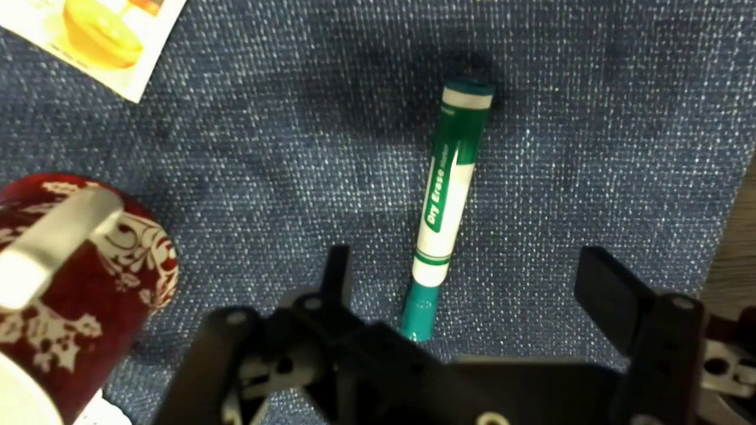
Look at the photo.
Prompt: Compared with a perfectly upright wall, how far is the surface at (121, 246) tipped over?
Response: around 2°

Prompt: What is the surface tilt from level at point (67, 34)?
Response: around 4°

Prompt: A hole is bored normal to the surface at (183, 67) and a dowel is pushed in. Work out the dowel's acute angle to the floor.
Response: around 90°

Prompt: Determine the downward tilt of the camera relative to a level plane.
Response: around 62°

